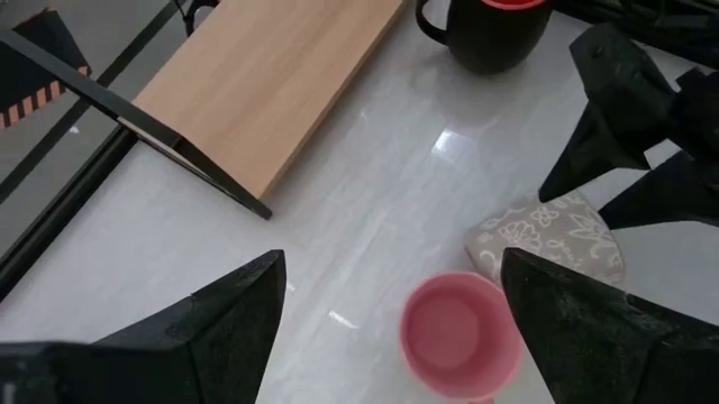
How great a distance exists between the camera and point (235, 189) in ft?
1.042

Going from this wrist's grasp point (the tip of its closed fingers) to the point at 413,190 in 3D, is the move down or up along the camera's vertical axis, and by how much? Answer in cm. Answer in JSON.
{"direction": "up", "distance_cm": 3.6}

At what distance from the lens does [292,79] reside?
39.4cm

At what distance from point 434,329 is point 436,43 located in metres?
0.340

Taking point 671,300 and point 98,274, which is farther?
point 98,274

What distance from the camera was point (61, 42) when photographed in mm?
1631

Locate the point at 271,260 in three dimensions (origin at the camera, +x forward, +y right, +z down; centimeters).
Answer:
(9.6, -2.4, 1.5)

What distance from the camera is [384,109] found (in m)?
0.429

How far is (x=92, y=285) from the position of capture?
39.0 centimetres

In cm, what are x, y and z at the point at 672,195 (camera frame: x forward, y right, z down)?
(22.6, 19.5, -0.6)

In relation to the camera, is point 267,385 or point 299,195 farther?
point 299,195

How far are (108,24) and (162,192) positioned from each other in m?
1.739

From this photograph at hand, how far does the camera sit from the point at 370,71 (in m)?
0.447

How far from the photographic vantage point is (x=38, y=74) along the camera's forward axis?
1.582m

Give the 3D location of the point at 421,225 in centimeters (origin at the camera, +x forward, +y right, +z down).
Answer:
(38.4, 6.3, 2.1)

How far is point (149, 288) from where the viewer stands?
0.385 metres

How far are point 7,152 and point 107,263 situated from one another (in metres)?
1.610

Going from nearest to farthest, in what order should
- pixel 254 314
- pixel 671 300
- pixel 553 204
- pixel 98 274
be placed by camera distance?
pixel 254 314 → pixel 553 204 → pixel 671 300 → pixel 98 274

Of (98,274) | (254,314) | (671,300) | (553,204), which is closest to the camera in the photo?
(254,314)

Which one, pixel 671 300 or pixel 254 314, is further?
pixel 671 300

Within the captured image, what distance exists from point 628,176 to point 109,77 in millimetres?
1866

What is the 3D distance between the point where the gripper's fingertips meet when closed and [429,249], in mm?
273

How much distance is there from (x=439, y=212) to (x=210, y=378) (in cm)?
34.0

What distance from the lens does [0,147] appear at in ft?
4.849

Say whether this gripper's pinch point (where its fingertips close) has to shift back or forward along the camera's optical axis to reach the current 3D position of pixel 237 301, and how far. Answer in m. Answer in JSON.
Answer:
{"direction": "back", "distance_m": 0.035}

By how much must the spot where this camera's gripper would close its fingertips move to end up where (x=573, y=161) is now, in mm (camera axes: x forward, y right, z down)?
(115, 121, -47)

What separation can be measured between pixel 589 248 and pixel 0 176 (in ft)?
6.543
